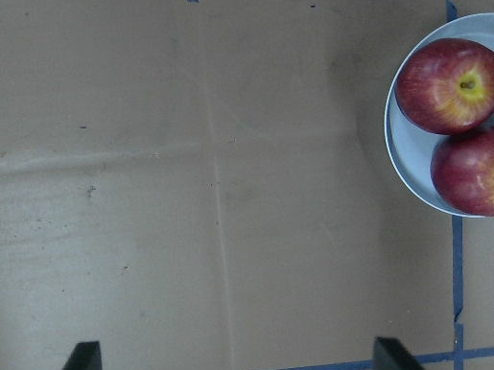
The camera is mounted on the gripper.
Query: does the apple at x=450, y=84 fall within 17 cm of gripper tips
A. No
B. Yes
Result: A. No
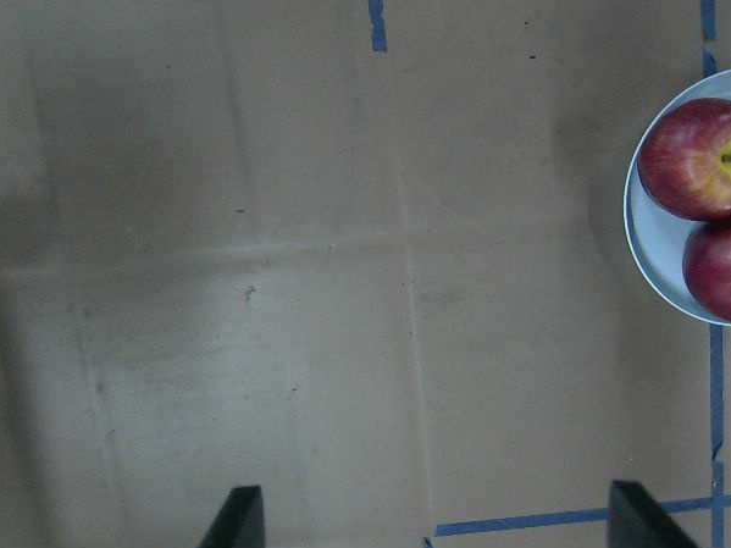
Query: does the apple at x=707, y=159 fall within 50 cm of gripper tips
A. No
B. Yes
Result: B. Yes
